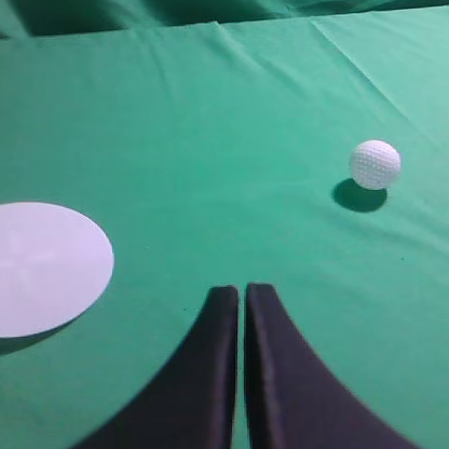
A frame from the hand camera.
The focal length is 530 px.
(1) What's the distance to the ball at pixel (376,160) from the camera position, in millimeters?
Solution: About 388 mm
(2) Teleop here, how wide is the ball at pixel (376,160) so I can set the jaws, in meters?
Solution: About 0.036 m
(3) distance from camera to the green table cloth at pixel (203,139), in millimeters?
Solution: About 461 mm
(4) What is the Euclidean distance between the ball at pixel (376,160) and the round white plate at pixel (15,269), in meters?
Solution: About 0.255 m
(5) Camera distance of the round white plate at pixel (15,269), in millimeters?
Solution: About 330 mm
